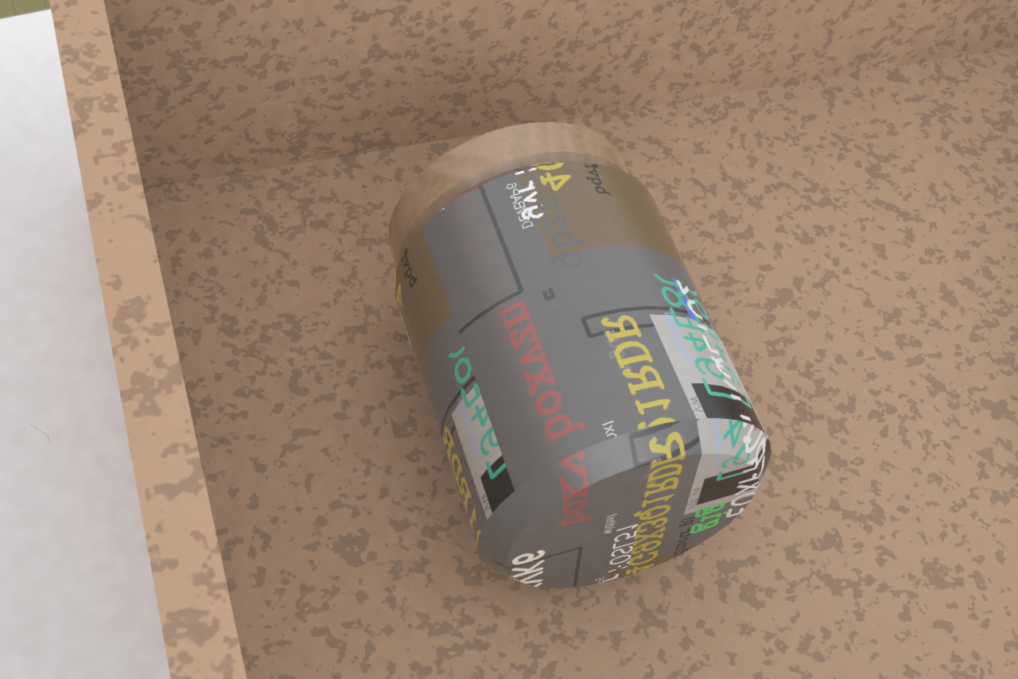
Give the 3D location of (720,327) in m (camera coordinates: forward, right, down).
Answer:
(0.418, 0.067, -0.004)

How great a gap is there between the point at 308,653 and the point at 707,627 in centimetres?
10.8

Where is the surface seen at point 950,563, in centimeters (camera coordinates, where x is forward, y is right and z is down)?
(37.8, 12.7, 6.5)

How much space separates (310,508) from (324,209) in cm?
10.9

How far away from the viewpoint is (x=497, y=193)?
0.340m

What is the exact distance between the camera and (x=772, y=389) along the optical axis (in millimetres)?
407

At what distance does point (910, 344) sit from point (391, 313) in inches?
6.56

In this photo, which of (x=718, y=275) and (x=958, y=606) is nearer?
(x=958, y=606)

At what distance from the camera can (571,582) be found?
350 millimetres

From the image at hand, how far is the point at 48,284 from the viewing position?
0.405 m

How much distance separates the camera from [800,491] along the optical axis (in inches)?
15.22

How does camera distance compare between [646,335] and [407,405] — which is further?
[407,405]

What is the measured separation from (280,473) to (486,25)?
0.507ft

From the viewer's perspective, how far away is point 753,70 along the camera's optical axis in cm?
47.3

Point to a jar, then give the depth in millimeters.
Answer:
[569,359], 312 millimeters

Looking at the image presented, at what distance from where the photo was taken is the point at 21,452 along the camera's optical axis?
1.219 ft

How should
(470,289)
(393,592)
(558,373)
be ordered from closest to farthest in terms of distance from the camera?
(558,373) < (470,289) < (393,592)

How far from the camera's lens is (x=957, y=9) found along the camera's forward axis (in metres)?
0.480
